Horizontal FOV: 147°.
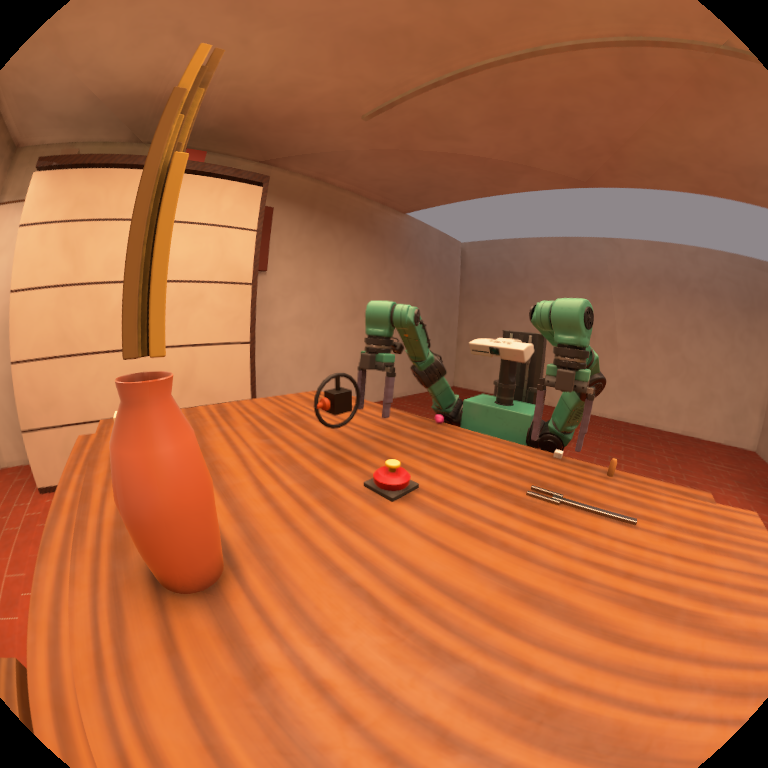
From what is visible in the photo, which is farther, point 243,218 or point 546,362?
point 546,362

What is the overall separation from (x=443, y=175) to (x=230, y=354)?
9.274 feet

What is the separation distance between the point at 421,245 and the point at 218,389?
3771 millimetres

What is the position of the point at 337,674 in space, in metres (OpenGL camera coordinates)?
(-0.041, -0.257, -0.173)

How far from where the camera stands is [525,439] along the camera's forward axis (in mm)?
848

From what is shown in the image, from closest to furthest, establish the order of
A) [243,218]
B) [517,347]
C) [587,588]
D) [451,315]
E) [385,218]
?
1. [587,588]
2. [517,347]
3. [243,218]
4. [385,218]
5. [451,315]

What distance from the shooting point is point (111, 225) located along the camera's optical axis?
45.58 inches

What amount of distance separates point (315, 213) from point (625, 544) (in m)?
3.67

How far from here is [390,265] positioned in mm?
3994

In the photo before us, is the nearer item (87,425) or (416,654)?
(416,654)

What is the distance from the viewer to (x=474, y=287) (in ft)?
17.09

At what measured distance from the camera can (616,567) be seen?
10.71 inches

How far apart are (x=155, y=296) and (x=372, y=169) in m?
3.34

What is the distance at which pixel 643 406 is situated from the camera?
3315 mm

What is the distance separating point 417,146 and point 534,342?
2.39 meters

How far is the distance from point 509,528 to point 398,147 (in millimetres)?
3043

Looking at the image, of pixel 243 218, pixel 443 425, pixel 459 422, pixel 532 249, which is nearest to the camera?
pixel 443 425

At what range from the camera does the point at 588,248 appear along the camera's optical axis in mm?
3631

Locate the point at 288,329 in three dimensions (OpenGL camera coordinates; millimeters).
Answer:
(-1030, 588, -3075)

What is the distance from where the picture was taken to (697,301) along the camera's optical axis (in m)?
2.49

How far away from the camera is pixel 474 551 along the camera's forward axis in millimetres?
355

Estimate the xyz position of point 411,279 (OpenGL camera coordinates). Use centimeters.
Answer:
(42.0, 159.5, -435.9)

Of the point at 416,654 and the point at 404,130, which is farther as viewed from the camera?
the point at 404,130
